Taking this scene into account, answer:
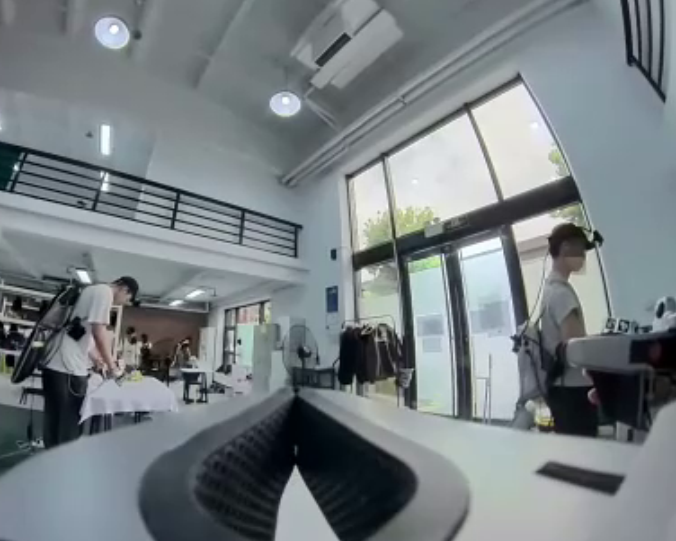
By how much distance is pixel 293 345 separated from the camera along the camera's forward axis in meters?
4.935

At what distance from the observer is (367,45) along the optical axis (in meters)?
3.221

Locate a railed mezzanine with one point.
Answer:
[90, 186]

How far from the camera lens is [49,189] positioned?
2.479 metres

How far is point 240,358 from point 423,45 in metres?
8.096

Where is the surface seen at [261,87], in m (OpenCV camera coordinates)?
(-1.382, -3.586, 4.470)

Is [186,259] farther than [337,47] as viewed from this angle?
Yes

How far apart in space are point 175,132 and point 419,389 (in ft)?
19.776

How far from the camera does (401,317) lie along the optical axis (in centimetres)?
404.6

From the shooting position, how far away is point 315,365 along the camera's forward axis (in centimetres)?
477.2

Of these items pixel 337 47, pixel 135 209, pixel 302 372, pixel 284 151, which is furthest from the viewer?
pixel 284 151

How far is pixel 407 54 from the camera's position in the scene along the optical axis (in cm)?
386.7

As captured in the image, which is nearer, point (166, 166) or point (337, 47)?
point (337, 47)

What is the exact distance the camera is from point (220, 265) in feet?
13.660

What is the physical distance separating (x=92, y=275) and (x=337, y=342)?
516.6cm

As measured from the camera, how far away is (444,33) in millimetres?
3401

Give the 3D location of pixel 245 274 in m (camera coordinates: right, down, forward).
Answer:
(-1.593, 0.073, 4.499)

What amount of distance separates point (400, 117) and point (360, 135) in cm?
73.4
